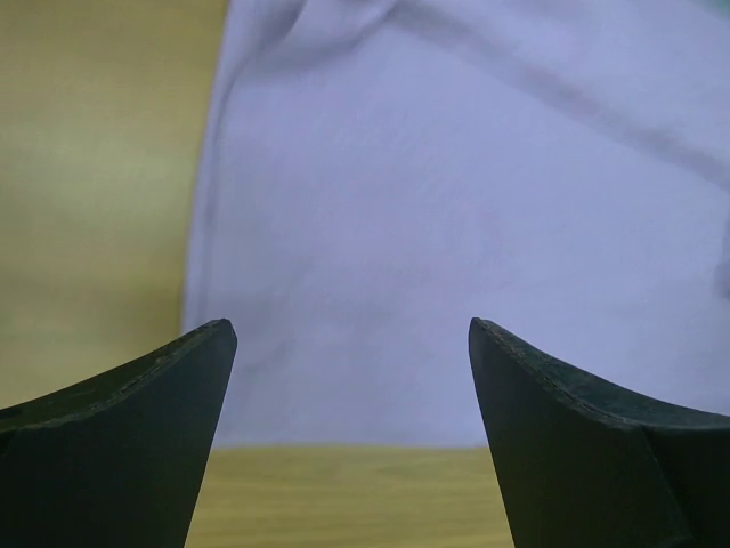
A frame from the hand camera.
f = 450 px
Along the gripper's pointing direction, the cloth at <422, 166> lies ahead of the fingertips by 14.1 centimeters.
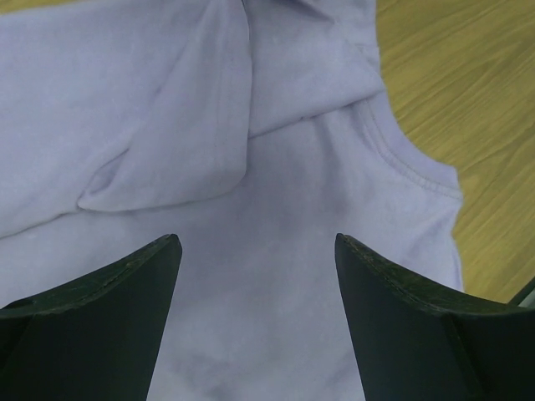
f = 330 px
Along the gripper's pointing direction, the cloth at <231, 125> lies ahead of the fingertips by 9.8 centimeters.
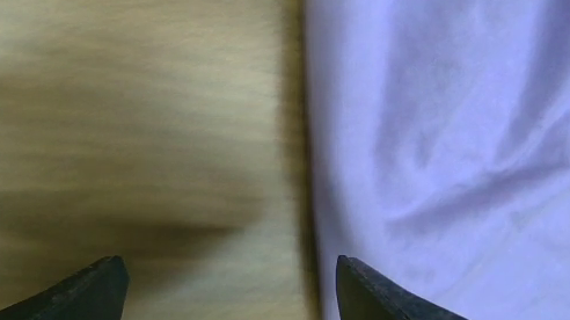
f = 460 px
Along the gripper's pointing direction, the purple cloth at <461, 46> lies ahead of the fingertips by 9.0 centimeters.
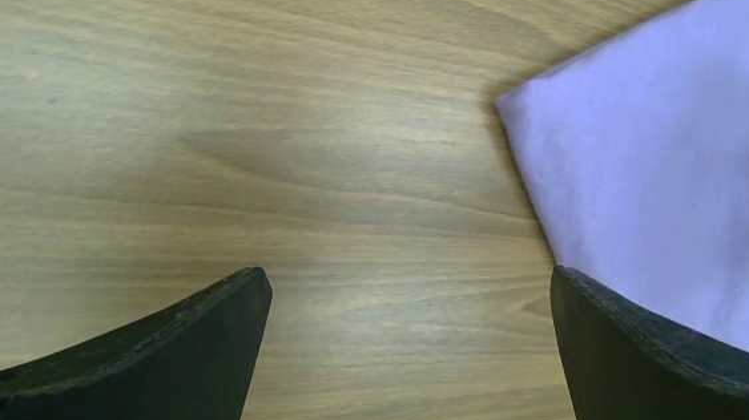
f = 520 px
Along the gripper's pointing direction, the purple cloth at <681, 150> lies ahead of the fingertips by 14.0 centimeters.
